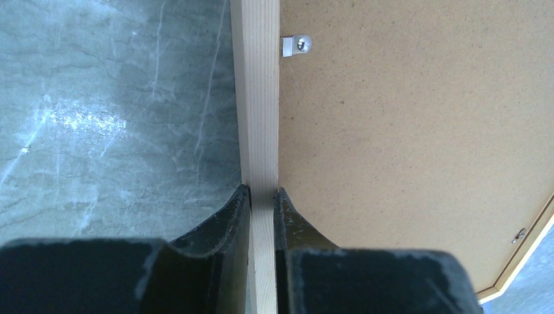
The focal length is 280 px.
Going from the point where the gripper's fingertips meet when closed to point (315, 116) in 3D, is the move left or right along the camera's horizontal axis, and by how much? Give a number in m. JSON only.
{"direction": "right", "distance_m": 0.026}

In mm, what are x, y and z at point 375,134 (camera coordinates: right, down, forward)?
(57, -14, 161)

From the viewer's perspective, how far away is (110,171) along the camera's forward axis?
0.427ft

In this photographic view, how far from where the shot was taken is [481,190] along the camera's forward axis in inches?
9.14

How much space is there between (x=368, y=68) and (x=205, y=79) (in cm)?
7.8

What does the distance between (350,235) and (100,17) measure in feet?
0.613

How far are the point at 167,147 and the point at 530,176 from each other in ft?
0.994

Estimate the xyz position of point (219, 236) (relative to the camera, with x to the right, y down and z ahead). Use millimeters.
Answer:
(-17, 23, 82)

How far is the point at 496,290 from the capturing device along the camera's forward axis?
1.171 feet

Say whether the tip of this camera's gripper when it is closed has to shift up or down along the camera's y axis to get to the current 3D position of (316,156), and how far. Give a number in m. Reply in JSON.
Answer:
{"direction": "up", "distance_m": 0.019}

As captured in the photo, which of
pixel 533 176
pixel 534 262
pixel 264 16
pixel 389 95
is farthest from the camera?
pixel 534 262

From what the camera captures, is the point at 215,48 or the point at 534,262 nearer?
the point at 215,48

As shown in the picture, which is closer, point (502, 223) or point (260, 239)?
point (260, 239)

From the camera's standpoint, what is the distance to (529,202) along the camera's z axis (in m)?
0.275

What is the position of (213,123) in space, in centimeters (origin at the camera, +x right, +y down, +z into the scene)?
(-3.0, -1.7, 13.6)

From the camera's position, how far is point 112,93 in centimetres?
11.4

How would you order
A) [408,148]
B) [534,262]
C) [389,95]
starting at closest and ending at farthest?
[389,95] → [408,148] → [534,262]

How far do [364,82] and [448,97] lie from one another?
63 mm

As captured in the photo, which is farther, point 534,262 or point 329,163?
point 534,262

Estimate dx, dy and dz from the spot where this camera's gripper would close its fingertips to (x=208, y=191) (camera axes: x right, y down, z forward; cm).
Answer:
(-3.1, 0.1, 0.6)

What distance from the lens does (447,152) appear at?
0.192 metres

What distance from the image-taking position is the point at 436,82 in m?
0.157

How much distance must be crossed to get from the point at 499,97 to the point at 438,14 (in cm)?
8.5

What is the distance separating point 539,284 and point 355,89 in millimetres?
593

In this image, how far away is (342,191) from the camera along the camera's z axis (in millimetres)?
176

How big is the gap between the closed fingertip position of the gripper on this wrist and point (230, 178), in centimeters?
2.1

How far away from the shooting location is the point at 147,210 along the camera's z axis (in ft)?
0.483
